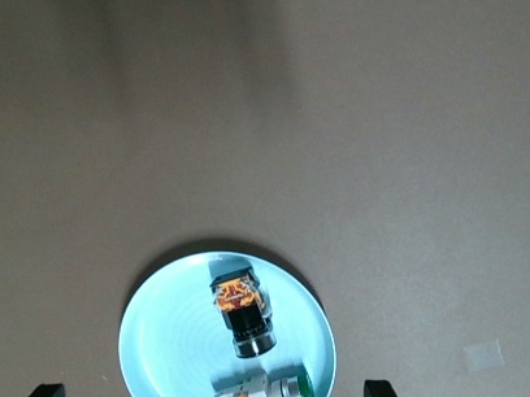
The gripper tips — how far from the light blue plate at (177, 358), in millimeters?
roughly 292 millimeters
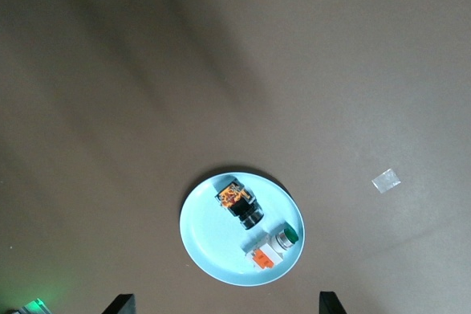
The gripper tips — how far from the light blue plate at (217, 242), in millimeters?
roughly 320 millimeters
